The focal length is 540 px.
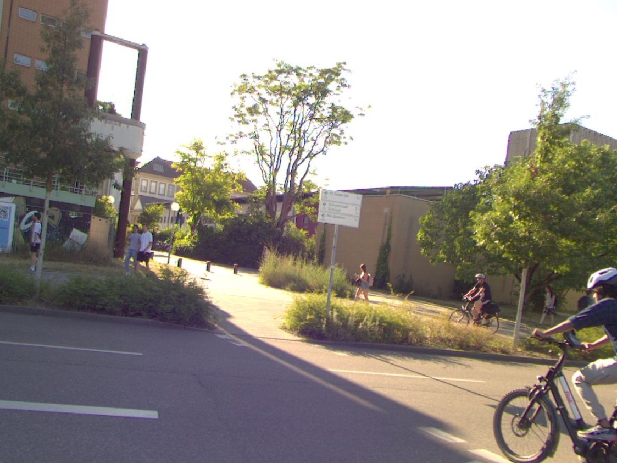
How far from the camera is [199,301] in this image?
11.7m

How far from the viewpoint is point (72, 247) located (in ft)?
65.5

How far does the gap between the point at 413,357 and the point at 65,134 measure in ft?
27.6

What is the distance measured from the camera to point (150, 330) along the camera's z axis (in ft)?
33.8

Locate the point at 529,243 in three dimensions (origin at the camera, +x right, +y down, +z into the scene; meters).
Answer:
(5.49, 0.32, 14.03)

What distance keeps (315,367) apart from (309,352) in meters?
1.54

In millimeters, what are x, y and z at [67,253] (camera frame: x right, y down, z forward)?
(-9070, 791, 19762)

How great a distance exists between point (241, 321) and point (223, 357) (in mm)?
4598

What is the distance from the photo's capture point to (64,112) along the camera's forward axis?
1056 centimetres

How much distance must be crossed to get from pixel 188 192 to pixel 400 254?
2319 centimetres

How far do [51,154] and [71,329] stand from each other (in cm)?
348

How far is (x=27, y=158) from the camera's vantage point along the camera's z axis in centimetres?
1053

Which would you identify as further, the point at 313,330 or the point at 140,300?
the point at 313,330

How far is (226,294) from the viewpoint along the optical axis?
59.3 feet

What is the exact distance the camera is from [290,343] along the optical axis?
11292 mm

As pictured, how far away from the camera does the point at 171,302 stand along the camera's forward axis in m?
11.2

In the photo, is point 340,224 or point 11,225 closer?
point 340,224

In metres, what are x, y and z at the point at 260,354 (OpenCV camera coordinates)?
(-0.84, 2.08, 9.35)

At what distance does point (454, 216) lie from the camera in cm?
2478

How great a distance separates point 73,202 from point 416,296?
67.5 ft

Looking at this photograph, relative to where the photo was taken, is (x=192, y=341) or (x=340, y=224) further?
(x=340, y=224)

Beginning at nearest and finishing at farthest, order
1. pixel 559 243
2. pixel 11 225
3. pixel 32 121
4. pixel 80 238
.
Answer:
pixel 32 121, pixel 559 243, pixel 11 225, pixel 80 238

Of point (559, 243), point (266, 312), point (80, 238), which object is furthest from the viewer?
point (80, 238)
